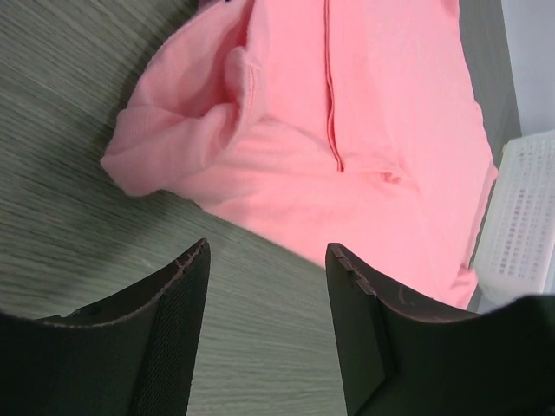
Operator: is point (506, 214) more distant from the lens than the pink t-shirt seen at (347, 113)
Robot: yes
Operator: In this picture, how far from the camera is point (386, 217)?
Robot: The distance from the camera to point (386, 217) comes out to 323mm.
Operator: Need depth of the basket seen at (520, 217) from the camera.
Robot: In this image, the depth of the basket seen at (520, 217) is roughly 559mm.
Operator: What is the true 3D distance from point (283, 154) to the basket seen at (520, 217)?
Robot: The distance from point (283, 154) to the basket seen at (520, 217) is 536mm.
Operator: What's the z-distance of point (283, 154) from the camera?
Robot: Along the camera's viewing axis, point (283, 154) is 204mm out.
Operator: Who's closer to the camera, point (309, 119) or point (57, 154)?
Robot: In the depth comparison of point (309, 119) and point (57, 154), the closer one is point (57, 154).
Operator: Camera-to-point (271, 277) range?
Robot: Point (271, 277) has a depth from the camera of 224mm.
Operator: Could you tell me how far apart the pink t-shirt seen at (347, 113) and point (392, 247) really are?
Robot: The segment joining the pink t-shirt seen at (347, 113) and point (392, 247) has a length of 157mm.
